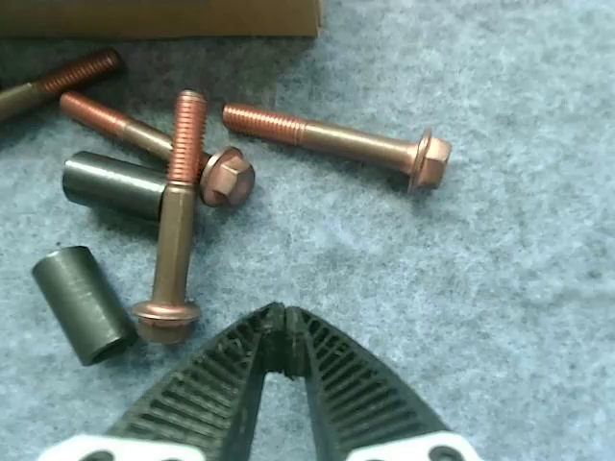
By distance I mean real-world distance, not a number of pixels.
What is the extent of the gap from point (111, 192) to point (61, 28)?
6.8 cm

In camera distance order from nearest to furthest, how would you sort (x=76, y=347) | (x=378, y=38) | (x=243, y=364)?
(x=243, y=364) < (x=76, y=347) < (x=378, y=38)

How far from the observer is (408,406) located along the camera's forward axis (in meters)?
0.09

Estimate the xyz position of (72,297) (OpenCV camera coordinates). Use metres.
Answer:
(-0.074, 0.020, 0.131)

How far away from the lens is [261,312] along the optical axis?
0.12 metres

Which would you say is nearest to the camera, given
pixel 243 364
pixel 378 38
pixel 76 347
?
pixel 243 364

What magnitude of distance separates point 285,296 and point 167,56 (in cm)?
9.7

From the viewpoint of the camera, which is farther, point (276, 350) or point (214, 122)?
point (214, 122)

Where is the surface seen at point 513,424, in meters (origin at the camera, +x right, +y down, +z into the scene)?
(0.059, 0.058, 0.130)

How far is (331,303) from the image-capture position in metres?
0.14

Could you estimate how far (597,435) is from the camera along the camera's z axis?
128 mm

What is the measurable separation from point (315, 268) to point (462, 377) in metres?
0.06

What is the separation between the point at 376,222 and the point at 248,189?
0.04 m

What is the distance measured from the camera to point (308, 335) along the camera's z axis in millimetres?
112

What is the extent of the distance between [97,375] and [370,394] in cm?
9.8

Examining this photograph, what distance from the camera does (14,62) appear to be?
6.40 inches

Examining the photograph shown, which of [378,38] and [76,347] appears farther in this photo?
[378,38]

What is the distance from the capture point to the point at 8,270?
0.493 feet

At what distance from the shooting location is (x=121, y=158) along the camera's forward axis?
15.3 cm

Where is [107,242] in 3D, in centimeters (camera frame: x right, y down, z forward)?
(-7.2, 0.4, 14.9)

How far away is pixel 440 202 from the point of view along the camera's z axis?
5.58 inches

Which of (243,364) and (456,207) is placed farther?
(456,207)
